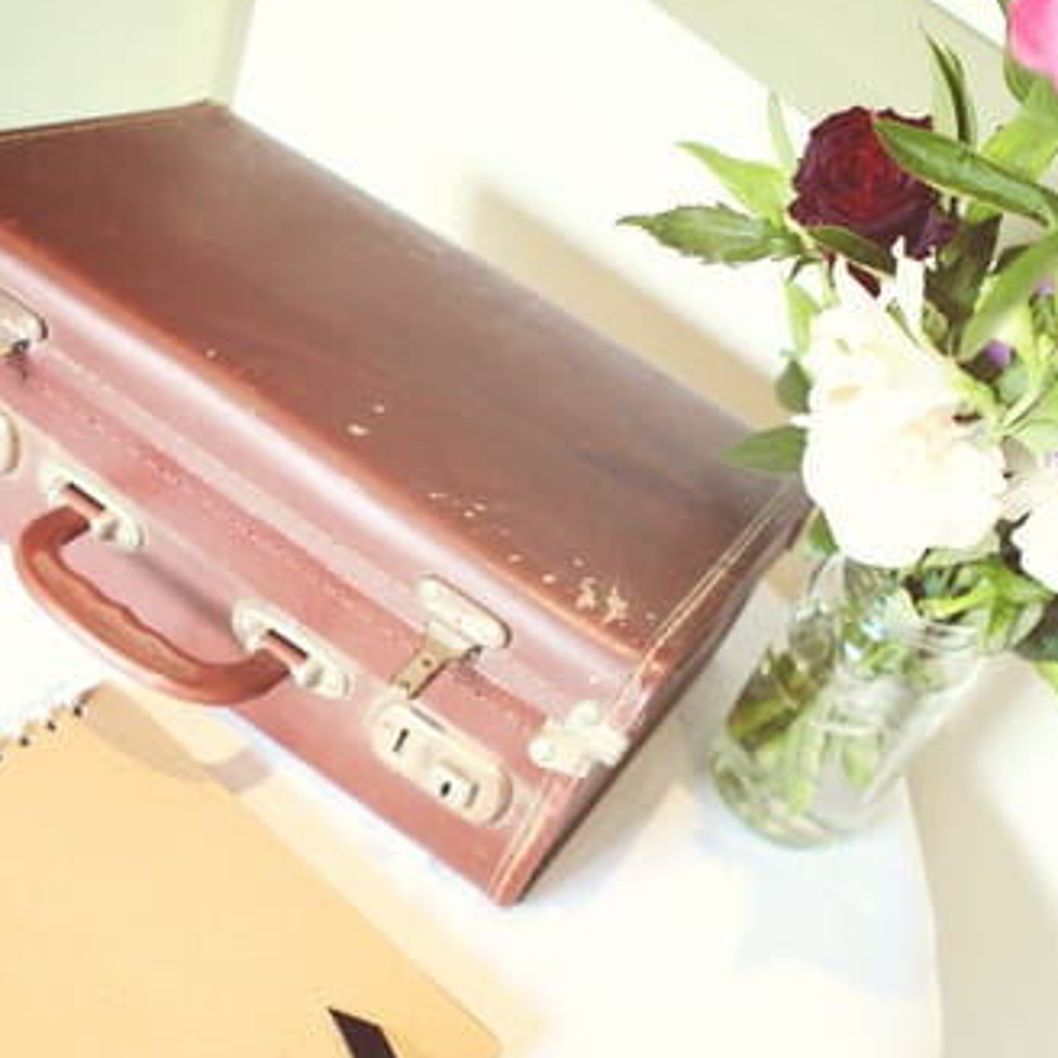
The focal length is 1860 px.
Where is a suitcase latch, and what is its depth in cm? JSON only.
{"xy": [446, 637], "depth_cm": 73.5}
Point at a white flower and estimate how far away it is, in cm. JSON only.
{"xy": [891, 440], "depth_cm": 61.5}
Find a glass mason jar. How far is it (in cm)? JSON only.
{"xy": [840, 704], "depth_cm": 81.0}
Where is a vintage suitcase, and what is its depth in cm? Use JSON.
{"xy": [311, 466], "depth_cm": 73.6}
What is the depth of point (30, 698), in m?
0.775
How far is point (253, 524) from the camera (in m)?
0.759
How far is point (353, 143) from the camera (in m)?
1.128
